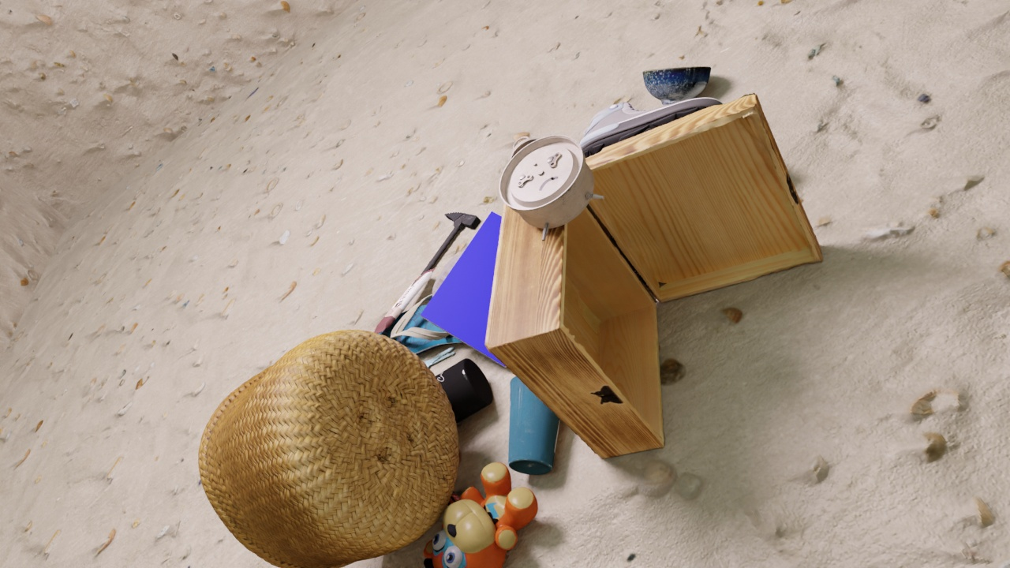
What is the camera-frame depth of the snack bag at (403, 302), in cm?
131.5
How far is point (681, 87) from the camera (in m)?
1.218
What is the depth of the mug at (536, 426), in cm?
98.1
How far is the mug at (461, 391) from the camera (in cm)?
110.9
